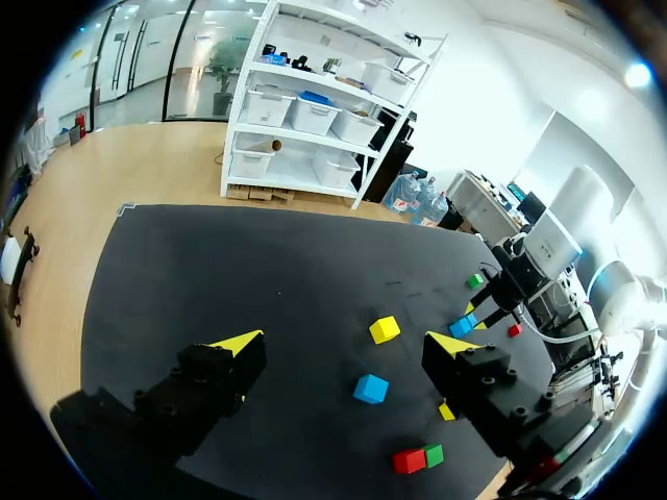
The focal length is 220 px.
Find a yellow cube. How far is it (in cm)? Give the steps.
Position in the image: (386, 328)
Endpoints: (372, 335), (396, 323)
Size in the image = √((396 − 372)² + (335 − 323)²) = 27 px
True size ≈ 3.9 cm
Distance = focal length × true size / size in the image = 220 × 3.9 / 27 = 31.8 cm
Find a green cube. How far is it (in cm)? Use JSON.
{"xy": [475, 280], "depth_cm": 51.6}
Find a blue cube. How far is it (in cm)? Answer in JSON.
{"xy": [371, 388], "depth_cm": 23.2}
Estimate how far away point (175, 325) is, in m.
0.204
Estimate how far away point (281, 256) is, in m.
0.347
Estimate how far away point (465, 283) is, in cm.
52.8
